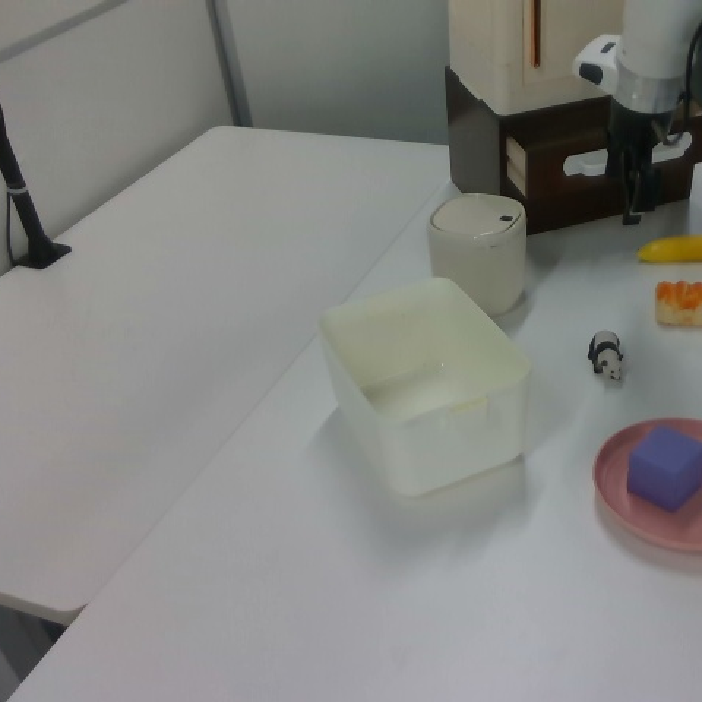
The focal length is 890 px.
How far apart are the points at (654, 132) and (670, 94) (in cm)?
5.9
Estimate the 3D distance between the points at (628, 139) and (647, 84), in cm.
8.7
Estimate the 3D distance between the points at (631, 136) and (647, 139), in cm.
1.9
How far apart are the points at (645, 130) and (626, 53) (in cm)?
10.1
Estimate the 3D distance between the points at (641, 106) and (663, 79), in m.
0.041
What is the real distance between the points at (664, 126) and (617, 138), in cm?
5.5
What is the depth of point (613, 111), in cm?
105.1
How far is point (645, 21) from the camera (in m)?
0.925
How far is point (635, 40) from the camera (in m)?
0.951
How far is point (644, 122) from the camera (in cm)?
102.8
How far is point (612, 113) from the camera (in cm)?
105.6
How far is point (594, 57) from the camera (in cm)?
102.1
